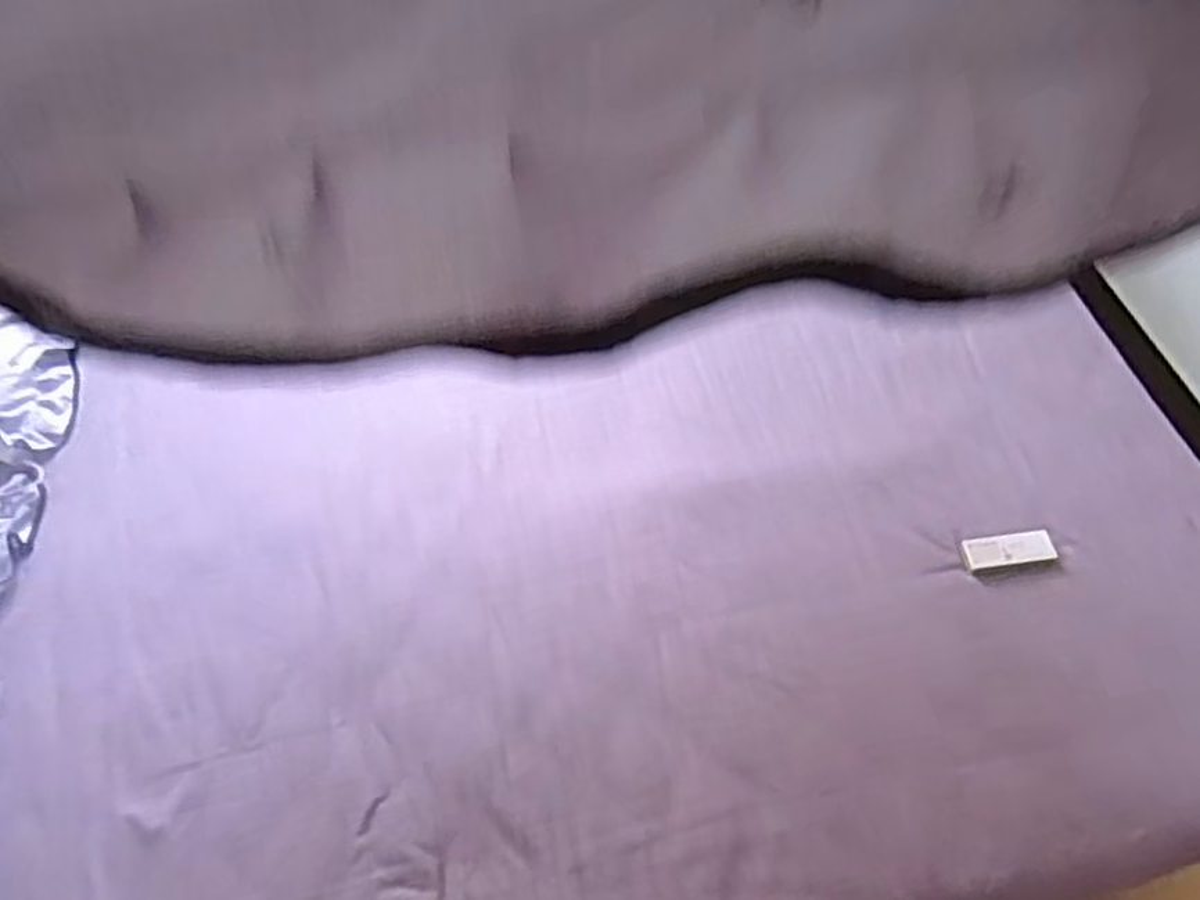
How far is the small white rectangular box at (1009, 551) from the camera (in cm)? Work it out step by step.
Opposite edges: (963, 558), (1054, 544)
Real span ≈ 13.2 cm
Apparent span = √((1054 − 963)² + (558 − 544)²) = 92 px
Focal length ≈ 830 px
Distance from the camera = focal length × real span ÷ apparent span = 830 × 13.2 ÷ 92 = 119.1 cm
